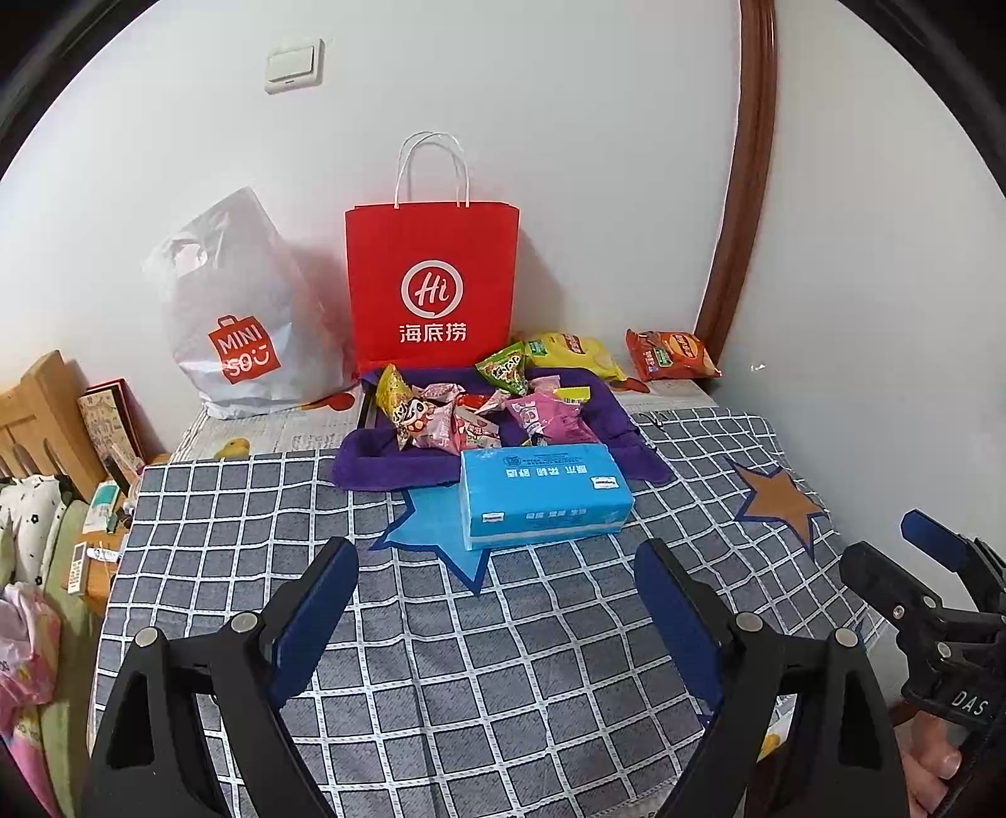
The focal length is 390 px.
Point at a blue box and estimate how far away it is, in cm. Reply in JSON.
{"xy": [522, 495], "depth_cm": 33.8}
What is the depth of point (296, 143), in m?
0.387
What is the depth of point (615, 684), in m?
0.251
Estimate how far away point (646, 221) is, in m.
0.585
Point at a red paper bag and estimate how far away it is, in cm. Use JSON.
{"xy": [431, 268], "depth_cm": 47.9}
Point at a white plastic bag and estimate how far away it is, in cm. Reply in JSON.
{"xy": [249, 339], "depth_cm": 42.9}
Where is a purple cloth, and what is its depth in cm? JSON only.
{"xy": [368, 461], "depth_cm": 38.6}
